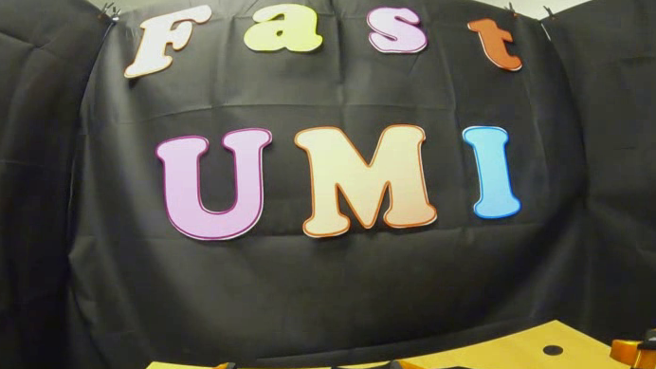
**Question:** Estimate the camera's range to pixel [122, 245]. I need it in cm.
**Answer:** Somewhere near 65.0 cm.

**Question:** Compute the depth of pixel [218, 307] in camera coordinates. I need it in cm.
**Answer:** About 64.2 cm.

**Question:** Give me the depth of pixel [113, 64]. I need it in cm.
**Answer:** The camera is 75.4 cm from pixel [113, 64].

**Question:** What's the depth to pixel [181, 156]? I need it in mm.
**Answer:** The depth is 703 mm.

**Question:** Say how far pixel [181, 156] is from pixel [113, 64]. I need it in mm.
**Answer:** Around 534 mm.

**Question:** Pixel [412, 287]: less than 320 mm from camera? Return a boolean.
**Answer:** False

